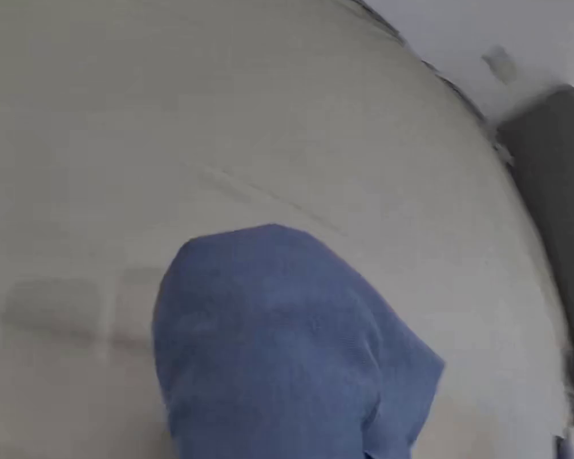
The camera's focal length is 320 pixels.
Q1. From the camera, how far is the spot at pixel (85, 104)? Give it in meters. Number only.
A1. 0.200

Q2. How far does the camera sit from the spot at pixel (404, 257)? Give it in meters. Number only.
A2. 0.318

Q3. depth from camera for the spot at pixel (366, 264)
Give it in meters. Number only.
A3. 0.275

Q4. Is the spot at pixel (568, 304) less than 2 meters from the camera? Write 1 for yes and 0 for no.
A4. 1

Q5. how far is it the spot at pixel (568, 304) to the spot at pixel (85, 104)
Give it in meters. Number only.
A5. 1.289

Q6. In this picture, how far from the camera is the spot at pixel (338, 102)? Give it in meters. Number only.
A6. 0.400

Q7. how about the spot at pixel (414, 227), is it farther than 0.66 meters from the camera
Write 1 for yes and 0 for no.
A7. 0

